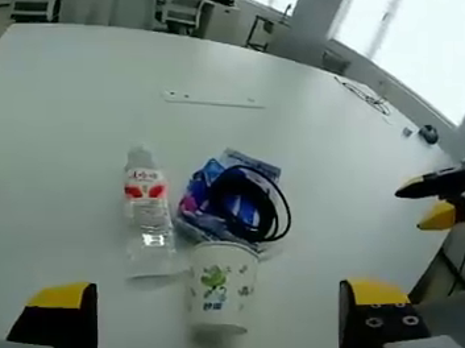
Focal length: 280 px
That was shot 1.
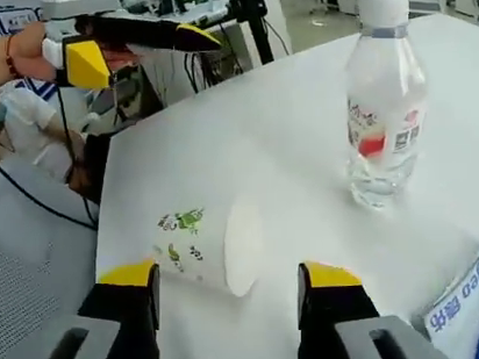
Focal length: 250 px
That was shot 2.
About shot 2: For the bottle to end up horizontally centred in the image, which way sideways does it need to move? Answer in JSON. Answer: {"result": "left"}
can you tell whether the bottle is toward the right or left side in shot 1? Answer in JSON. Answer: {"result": "left"}
